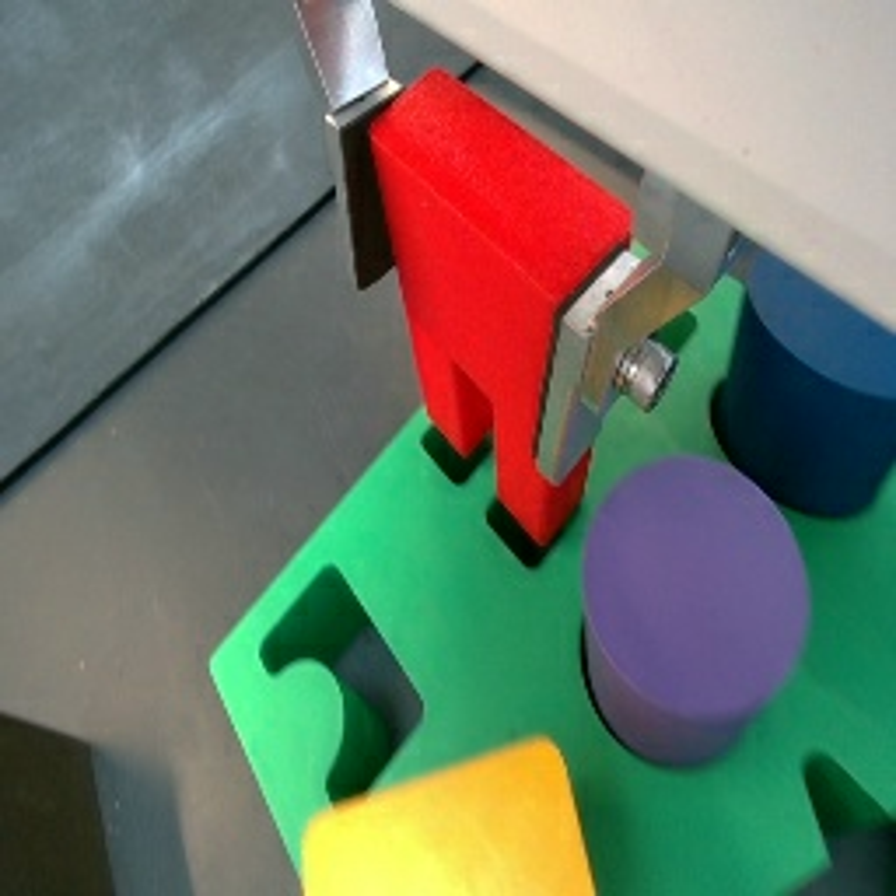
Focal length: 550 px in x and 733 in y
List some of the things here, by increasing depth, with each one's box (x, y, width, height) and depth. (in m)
- yellow block: [304, 738, 291, 158], 0.119 m
- purple cylinder: [584, 458, 224, 308], 0.129 m
- blue cylinder: [714, 252, 182, 266], 0.149 m
- green puzzle board: [214, 280, 682, 616], 0.186 m

